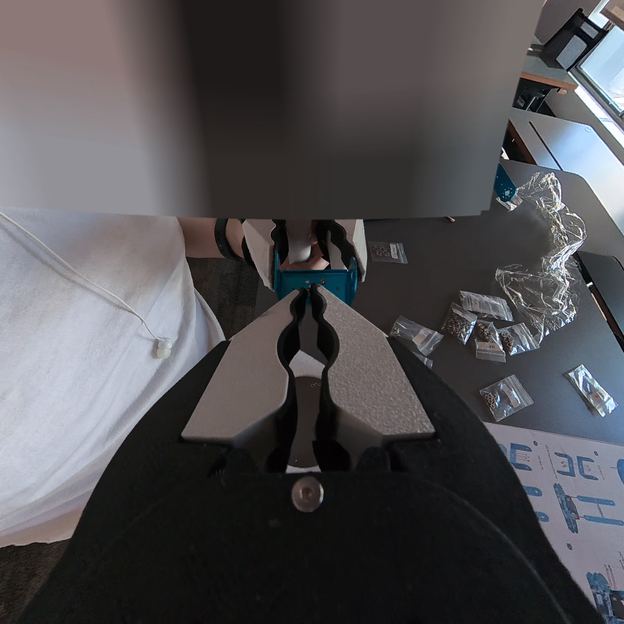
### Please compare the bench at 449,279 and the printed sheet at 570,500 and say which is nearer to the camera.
the printed sheet

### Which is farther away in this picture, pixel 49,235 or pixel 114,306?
pixel 114,306

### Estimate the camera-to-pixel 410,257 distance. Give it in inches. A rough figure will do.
17 inches

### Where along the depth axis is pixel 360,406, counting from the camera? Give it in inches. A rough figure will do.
3 inches

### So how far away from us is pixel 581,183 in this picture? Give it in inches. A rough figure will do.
25 inches

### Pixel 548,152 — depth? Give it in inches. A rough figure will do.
64 inches

